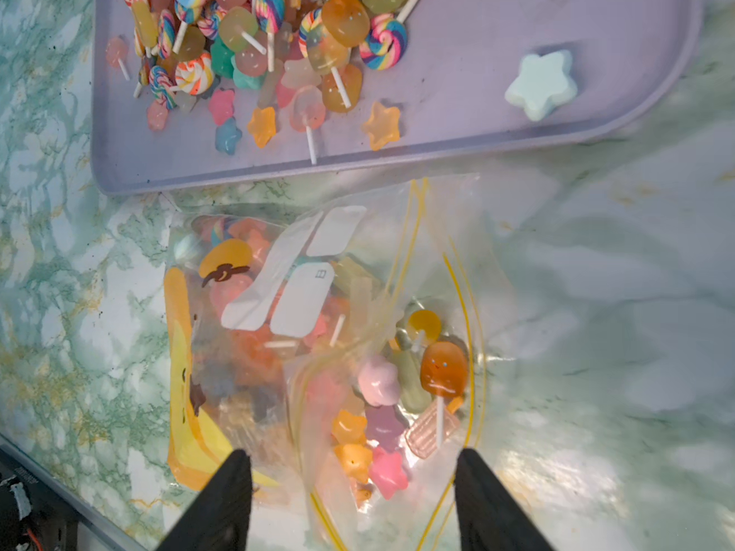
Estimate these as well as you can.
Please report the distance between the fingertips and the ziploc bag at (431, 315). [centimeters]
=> Approx. 8.9 cm
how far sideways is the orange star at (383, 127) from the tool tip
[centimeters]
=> 1.8 cm to the right
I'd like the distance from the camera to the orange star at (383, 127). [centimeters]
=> Approx. 17.9 cm
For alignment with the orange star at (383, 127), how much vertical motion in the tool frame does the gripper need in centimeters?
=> 6.0 cm up
